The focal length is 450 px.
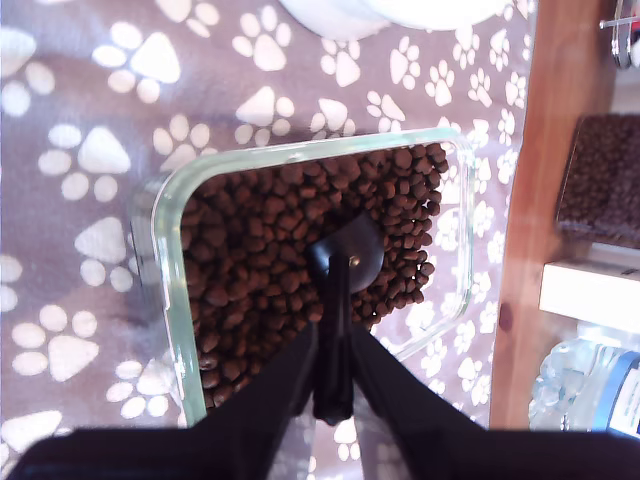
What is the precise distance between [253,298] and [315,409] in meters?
0.097

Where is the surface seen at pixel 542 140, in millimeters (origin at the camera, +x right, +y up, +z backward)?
(216, 102, -457)

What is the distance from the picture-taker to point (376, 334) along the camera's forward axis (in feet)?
1.060

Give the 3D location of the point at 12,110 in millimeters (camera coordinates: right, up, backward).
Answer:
(-111, 47, -160)

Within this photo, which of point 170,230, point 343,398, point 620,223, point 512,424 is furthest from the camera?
point 512,424

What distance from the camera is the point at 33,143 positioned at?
6.58 inches

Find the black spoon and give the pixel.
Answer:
(350, 255)

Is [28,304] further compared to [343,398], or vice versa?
[28,304]

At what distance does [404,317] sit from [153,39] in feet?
0.811

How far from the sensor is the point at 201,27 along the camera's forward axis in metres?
0.201

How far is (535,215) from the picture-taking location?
1.557ft

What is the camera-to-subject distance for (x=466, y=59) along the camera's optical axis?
1.119ft

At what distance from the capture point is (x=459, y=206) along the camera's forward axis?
1.212ft

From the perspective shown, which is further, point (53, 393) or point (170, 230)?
point (53, 393)

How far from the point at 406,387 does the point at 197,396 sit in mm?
98

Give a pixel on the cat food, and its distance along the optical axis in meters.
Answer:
(251, 260), 0.192 meters

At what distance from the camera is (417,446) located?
0.222ft

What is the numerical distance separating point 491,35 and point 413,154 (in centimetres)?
18.1

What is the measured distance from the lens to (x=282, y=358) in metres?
0.106
